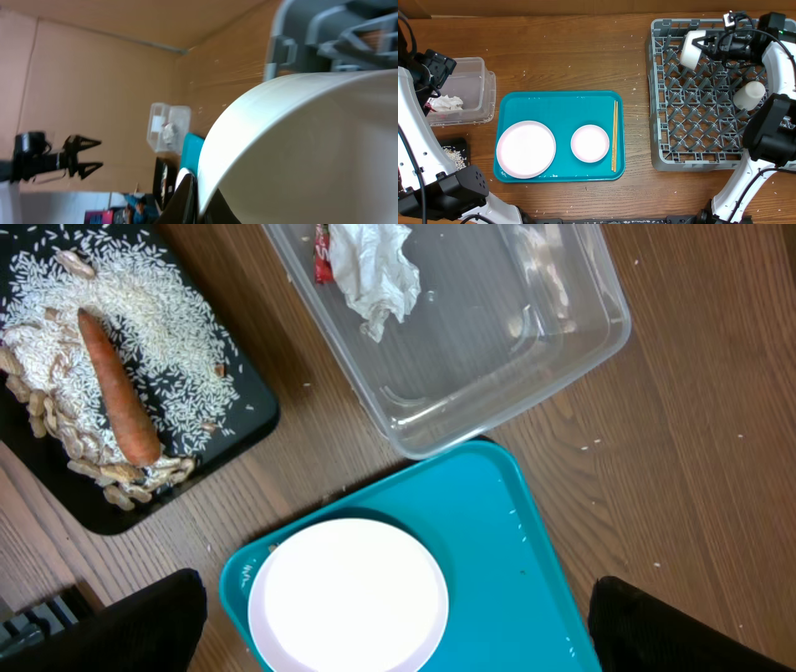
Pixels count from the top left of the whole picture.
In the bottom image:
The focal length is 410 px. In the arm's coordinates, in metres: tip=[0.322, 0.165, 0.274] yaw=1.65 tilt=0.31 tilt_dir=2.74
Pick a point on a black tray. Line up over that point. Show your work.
Black tray: at (236, 411)
Spot straight below the gripper: (353, 432)
Gap right in the image ~ -0.099 m
Gap up in the image ~ 0.021 m
Image right, in the arm's axes = (cos(yaw), sin(yaw)) = (cos(1.65), sin(1.65)) = (-0.079, 0.997)
Image up, in the arm's axes = (-sin(yaw), cos(yaw)) = (-0.997, -0.079)
Move = gap right * image right + gap up * image up = -0.099 * (-0.079, 0.997) + 0.021 * (-0.997, -0.079) = (-0.013, -0.100) m
Goal = tip + move = (0.322, 0.165) + (-0.013, -0.100) = (0.309, 0.065) m
Length of the move = sqrt((-0.013)**2 + (-0.100)**2) = 0.101 m
Lined up before moving (within 0.02 m)? 0.101 >= 0.02, so no
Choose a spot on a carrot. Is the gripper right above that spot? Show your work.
Carrot: at (118, 386)
Spot straight below the gripper: (353, 432)
Gap right in the image ~ -0.181 m
Gap up in the image ~ 0.041 m
Image right, in the arm's axes = (cos(yaw), sin(yaw)) = (cos(1.65), sin(1.65)) = (-0.079, 0.997)
Image up, in the arm's axes = (-sin(yaw), cos(yaw)) = (-0.997, -0.079)
Move = gap right * image right + gap up * image up = -0.181 * (-0.079, 0.997) + 0.041 * (-0.997, -0.079) = (-0.027, -0.184) m
Goal = tip + move = (0.322, 0.165) + (-0.027, -0.184) = (0.295, -0.019) m
Length of the move = sqrt((-0.027)**2 + (-0.184)**2) = 0.186 m
Lined up (within 0.02 m)? 0.186 >= 0.02, so no
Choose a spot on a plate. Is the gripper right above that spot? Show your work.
Plate: at (348, 596)
Spot straight below the gripper: (353, 432)
Gap right in the image ~ -0.007 m
Gap up in the image ~ -0.155 m
Image right, in the arm's axes = (cos(yaw), sin(yaw)) = (cos(1.65), sin(1.65)) = (-0.079, 0.997)
Image up, in the arm's axes = (-sin(yaw), cos(yaw)) = (-0.997, -0.079)
Move = gap right * image right + gap up * image up = -0.007 * (-0.079, 0.997) + (-0.155) * (-0.997, -0.079) = (0.155, 0.005) m
Goal = tip + move = (0.322, 0.165) + (0.155, 0.005) = (0.477, 0.170) m
Length of the move = sqrt(0.155**2 + 0.005**2) = 0.155 m
Lined up (within 0.02 m)? 0.155 >= 0.02, so no
